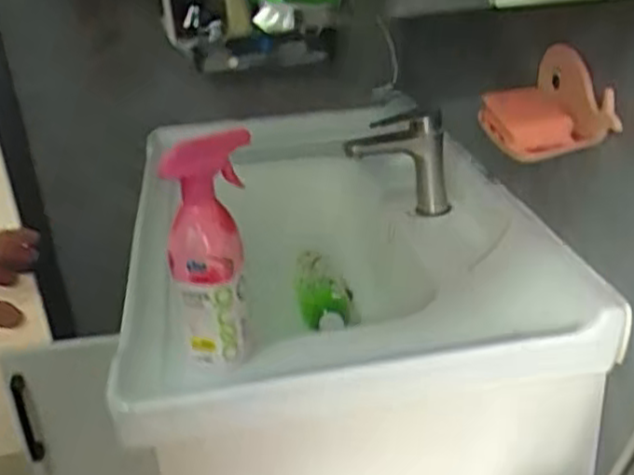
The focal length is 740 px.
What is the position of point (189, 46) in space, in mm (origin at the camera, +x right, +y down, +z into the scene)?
(-200, -301, 1166)

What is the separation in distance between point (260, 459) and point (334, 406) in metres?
0.092

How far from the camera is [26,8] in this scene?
3.771ft

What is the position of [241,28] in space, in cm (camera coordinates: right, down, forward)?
(-11.8, -32.7, 115.6)

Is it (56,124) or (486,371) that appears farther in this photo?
(56,124)

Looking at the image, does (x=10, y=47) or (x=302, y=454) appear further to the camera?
(x=10, y=47)

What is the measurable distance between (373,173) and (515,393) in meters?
0.419

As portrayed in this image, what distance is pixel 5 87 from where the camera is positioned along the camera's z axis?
1.227 meters

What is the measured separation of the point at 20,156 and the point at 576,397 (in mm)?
987

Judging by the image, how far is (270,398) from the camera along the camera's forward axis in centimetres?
64.1

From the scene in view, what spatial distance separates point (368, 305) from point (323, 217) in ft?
0.634

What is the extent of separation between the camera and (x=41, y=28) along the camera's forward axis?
3.781 ft

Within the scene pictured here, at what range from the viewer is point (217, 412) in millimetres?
641

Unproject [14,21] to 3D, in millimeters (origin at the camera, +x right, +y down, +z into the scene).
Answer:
(-475, -339, 1170)

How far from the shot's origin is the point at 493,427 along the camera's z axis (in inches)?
28.69

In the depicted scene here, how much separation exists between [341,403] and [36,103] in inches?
32.72

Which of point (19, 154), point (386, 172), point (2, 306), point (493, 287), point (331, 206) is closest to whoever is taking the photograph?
point (2, 306)

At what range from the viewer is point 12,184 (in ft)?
4.243

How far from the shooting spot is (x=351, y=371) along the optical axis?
0.654 metres

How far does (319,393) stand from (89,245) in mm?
922

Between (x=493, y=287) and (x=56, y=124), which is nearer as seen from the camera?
(x=493, y=287)

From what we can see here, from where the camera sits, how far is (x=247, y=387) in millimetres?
639

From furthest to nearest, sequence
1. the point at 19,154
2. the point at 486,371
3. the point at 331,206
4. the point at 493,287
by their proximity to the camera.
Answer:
the point at 19,154, the point at 331,206, the point at 493,287, the point at 486,371
